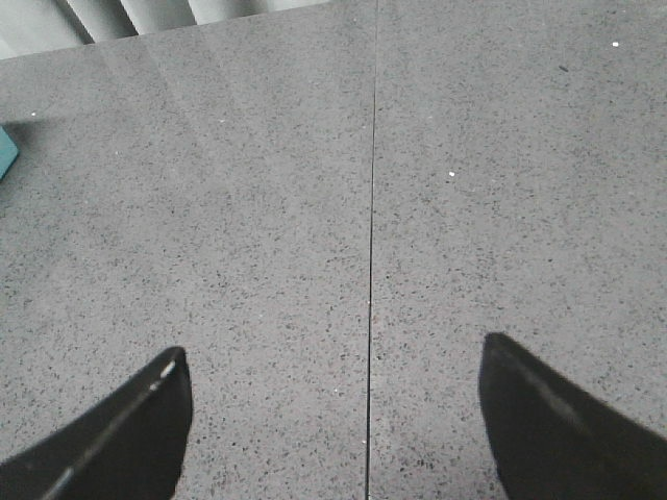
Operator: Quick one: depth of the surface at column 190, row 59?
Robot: 59.7cm
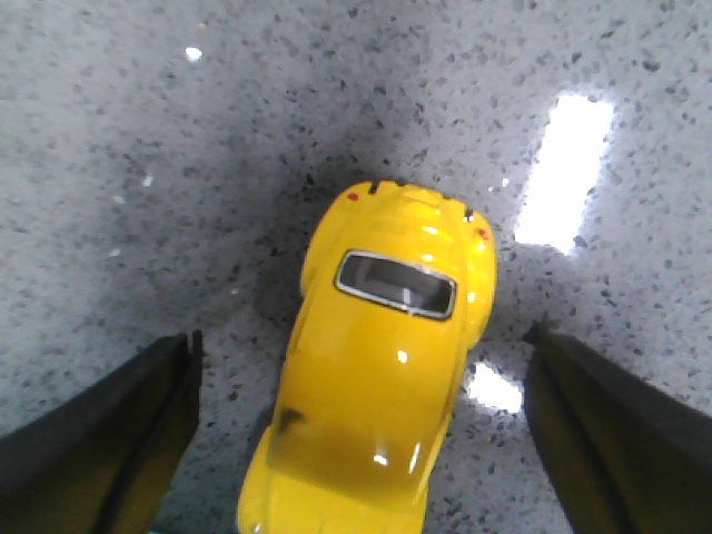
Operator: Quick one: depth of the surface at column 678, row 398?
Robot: 14.5cm
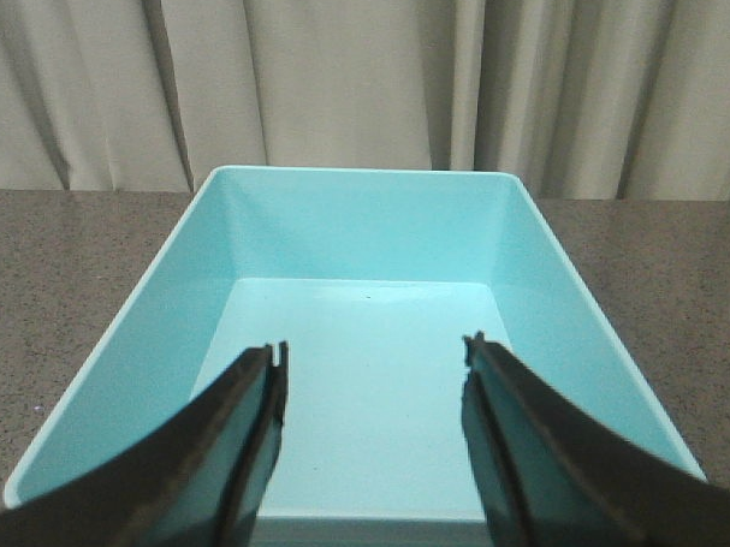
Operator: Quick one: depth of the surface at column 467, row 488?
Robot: 32.7cm
